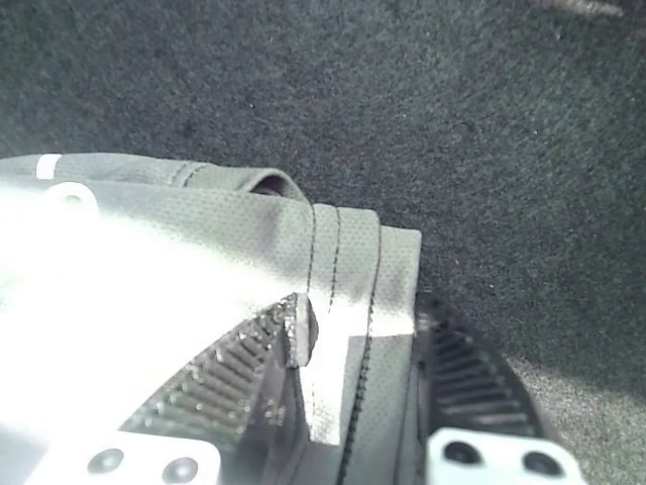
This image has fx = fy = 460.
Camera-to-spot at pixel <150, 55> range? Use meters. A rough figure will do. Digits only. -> 0.14
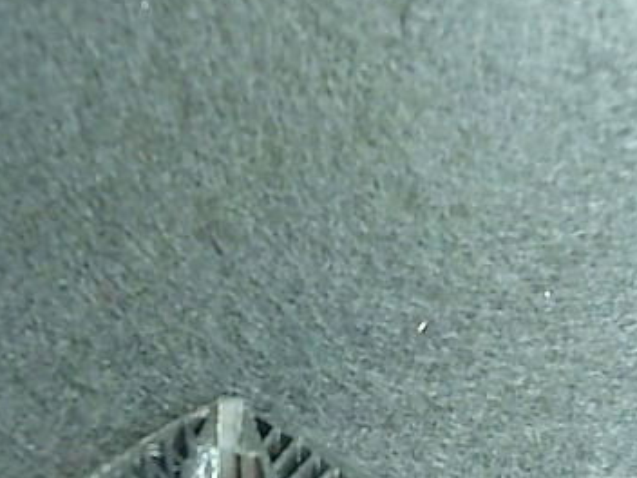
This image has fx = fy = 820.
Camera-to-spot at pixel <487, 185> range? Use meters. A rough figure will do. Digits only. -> 0.12
